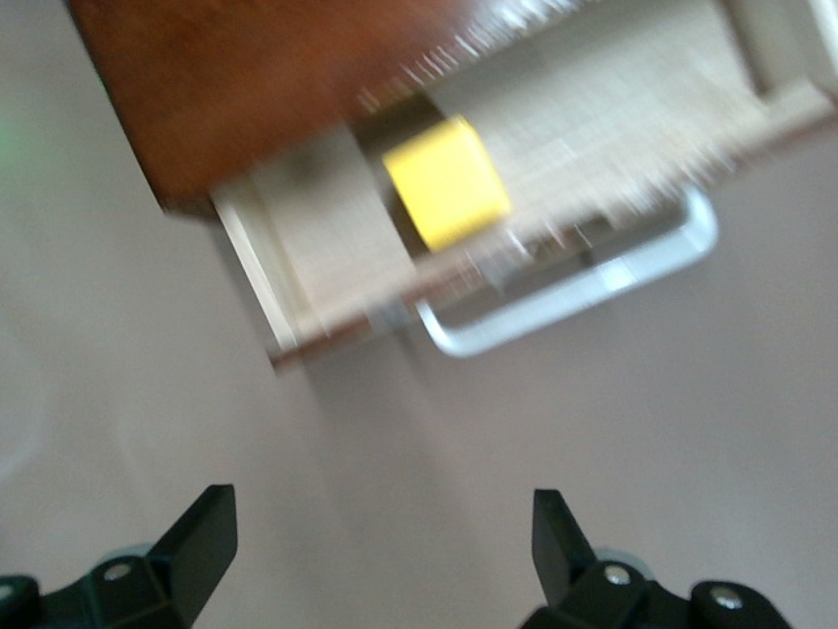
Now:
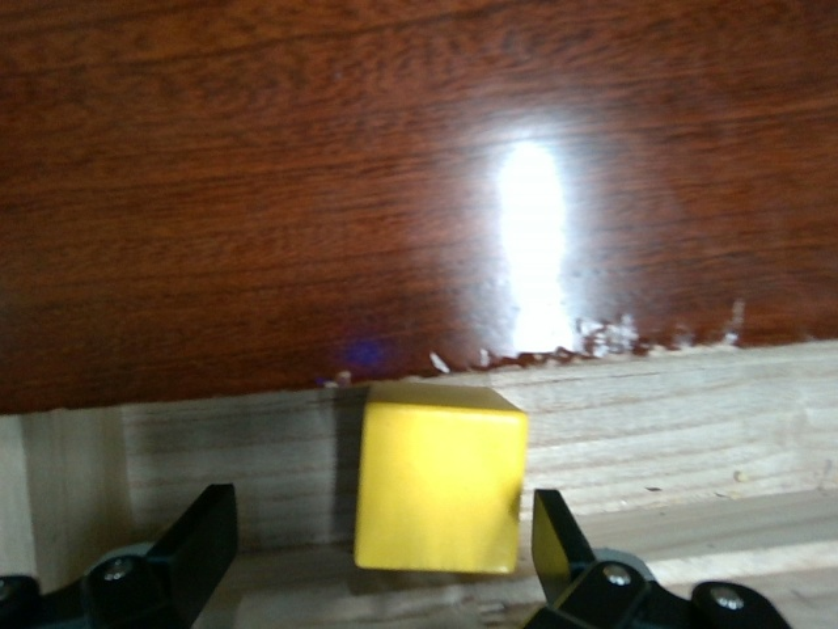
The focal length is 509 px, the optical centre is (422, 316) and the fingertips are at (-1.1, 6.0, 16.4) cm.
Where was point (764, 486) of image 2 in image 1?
[693, 147]
